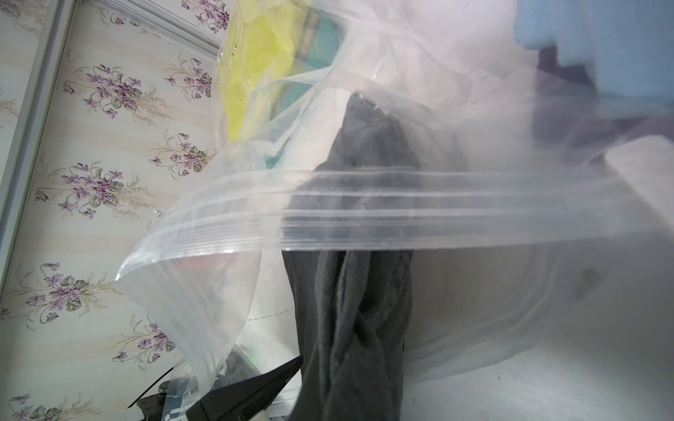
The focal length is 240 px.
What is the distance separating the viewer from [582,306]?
0.118 m

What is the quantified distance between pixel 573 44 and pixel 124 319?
809 millimetres

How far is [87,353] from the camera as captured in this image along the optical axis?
0.511 m

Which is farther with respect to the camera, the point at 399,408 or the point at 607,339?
the point at 607,339

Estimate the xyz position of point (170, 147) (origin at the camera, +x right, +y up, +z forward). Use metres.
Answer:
(-0.454, 0.155, 0.632)

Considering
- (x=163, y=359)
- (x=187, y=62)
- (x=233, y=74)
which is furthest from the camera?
(x=187, y=62)

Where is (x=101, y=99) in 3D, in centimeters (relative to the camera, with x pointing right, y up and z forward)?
(-55.9, 24.0, 55.3)

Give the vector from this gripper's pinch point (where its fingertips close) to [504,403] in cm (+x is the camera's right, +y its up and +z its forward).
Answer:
(9.5, -5.4, 4.1)

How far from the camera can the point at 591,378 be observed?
112 mm

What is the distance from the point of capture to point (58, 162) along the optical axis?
505mm

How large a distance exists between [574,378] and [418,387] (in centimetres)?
9.4

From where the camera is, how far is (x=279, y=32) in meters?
0.304

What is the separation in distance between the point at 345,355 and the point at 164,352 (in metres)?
0.739

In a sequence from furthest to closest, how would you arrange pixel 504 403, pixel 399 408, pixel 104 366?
1. pixel 104 366
2. pixel 504 403
3. pixel 399 408

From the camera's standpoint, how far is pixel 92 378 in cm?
51.2

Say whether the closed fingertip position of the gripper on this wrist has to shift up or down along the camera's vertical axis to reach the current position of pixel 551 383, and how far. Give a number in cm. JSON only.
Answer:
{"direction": "down", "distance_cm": 3.4}

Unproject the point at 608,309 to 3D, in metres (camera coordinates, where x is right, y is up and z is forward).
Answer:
(0.127, -0.044, 0.111)

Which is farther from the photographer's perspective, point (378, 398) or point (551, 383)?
point (551, 383)

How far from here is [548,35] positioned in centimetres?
9.9

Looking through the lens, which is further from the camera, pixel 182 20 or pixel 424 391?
pixel 182 20

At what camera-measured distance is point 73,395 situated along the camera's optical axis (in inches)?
19.44

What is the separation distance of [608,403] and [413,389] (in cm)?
10.7

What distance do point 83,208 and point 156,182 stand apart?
14.2 cm

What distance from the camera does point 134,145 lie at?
23.06 inches

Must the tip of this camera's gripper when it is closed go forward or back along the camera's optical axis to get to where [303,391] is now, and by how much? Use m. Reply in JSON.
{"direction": "back", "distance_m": 0.027}

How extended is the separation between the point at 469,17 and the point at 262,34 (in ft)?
0.926

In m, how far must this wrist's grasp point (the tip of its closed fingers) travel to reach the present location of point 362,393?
0.030
